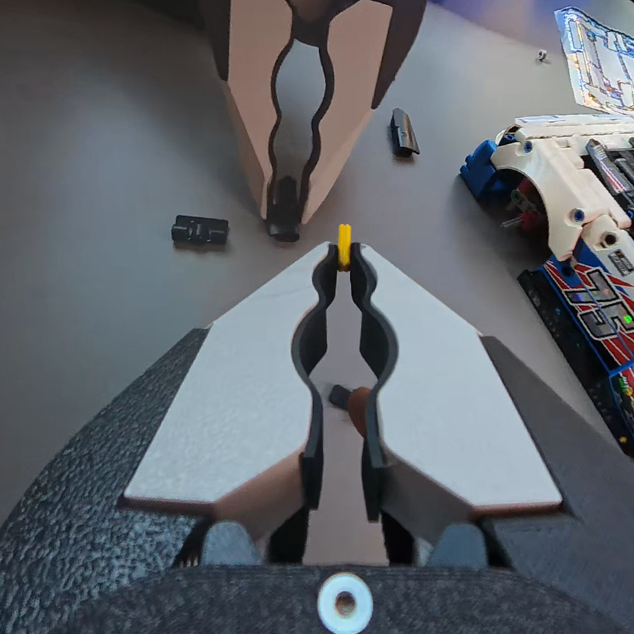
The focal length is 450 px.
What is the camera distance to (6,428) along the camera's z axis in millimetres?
164

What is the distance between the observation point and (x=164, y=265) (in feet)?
0.67

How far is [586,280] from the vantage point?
20.8 cm

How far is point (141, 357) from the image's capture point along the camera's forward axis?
184 mm

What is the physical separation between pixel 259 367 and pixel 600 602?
61 millimetres

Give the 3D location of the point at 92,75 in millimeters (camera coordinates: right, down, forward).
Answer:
(-126, -139, 257)

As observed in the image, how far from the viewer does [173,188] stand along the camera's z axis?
0.23 m

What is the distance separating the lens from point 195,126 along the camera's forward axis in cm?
25.2

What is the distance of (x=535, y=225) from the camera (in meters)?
0.25

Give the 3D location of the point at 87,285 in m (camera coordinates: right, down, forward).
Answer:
(-0.094, -0.015, 0.195)

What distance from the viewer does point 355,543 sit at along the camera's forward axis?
0.16m

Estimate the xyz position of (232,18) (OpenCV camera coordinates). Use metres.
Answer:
(-0.033, -0.121, 0.176)

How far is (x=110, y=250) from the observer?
205 millimetres
